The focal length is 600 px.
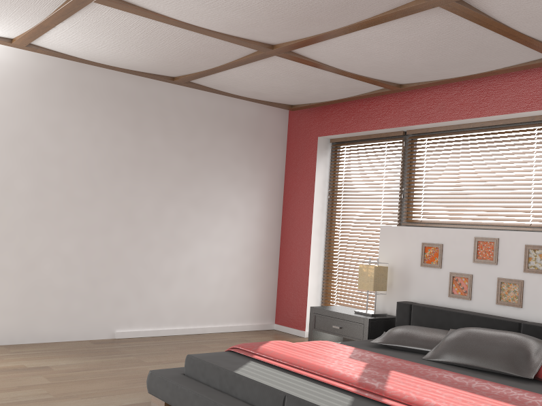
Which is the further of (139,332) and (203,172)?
(203,172)

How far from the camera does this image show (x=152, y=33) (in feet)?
13.3

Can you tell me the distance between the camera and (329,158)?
21.2 feet

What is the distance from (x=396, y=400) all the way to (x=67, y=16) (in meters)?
3.02

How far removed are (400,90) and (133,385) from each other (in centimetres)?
325

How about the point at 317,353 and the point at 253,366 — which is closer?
the point at 253,366

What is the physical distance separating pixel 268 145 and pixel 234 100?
25.0 inches

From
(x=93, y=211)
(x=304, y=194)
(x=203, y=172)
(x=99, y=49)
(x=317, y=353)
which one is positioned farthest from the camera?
(x=304, y=194)

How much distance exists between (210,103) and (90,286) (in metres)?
2.17

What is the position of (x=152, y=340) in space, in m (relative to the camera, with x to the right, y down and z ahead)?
(-1.10, 1.27, 5.51)

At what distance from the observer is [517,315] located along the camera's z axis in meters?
4.43

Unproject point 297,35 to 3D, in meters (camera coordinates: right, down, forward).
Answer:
(0.17, -1.09, 3.98)

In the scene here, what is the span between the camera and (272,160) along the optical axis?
6621 mm

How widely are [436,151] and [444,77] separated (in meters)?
0.83

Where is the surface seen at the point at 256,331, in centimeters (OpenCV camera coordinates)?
(-16, 138, 642)

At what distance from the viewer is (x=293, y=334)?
20.9 ft

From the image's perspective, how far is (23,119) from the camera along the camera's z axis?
495cm

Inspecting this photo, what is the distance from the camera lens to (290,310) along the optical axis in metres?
6.48

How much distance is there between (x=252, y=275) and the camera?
6.46 metres

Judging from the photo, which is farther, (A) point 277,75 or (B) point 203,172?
(B) point 203,172

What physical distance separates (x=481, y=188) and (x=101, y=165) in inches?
129

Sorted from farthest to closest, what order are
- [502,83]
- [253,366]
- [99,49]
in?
[502,83] → [99,49] → [253,366]

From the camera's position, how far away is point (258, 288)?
6.51 metres
